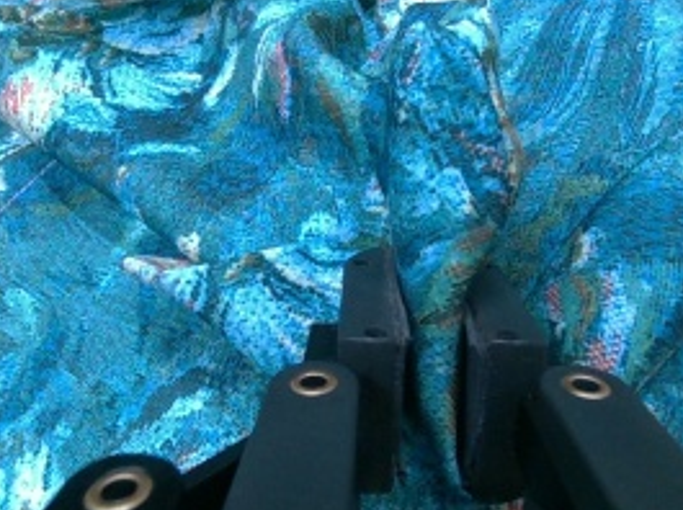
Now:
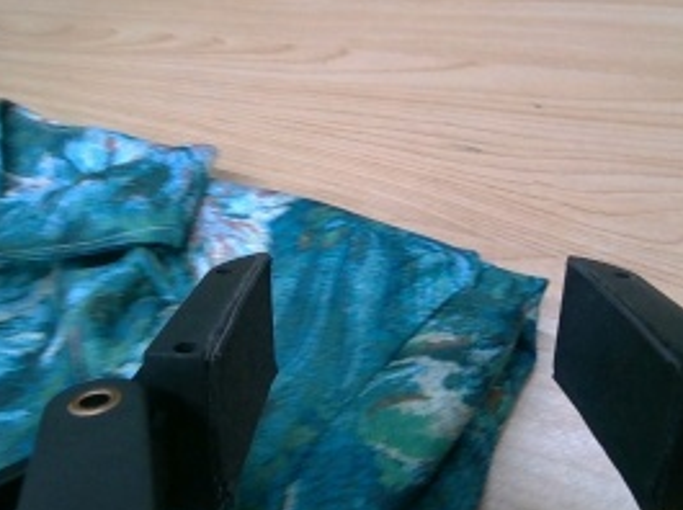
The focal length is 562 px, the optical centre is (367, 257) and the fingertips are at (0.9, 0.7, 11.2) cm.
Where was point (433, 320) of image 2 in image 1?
out of view
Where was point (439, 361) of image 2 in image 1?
out of view
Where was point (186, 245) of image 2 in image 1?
[376, 1]
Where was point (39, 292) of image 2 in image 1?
[193, 31]
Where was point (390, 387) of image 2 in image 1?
out of view
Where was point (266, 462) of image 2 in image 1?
[533, 219]
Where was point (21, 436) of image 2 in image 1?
[203, 169]
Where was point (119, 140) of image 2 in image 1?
out of view
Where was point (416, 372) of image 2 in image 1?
out of view
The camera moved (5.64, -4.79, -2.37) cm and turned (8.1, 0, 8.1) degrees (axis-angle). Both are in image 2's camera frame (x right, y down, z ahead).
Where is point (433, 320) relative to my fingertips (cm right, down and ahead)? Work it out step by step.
Same point in image 1: out of view, so can't triangulate
Depth by eye ≈ 13.2 cm
Right of the camera = (x - centre x) · depth / focal length = (433 - 367) · 13.2 / 562 = 1.6 cm
Down from the camera = (y - centre y) · depth / focal length = (320 - 257) · 13.2 / 562 = 1.5 cm
From the fingertips = (right, down, depth) - fingertips = (1.6, 1.5, 13.2) - (0.9, 0.7, 11.2) = (0.7, 0.8, 2.0) cm
Between the fingers? no
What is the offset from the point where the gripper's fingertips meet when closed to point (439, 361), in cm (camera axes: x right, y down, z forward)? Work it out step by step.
Same point in image 1: out of view, so can't triangulate
Depth by eye ≈ 12.7 cm
Right of the camera = (x - centre x) · depth / focal length = (439 - 367) · 12.7 / 562 = 1.6 cm
Down from the camera = (y - centre y) · depth / focal length = (361 - 257) · 12.7 / 562 = 2.4 cm
From the fingertips = (right, down, depth) - fingertips = (1.6, 2.4, 12.7) - (0.9, 0.7, 11.2) = (0.7, 1.7, 1.5) cm
Between the fingers? no
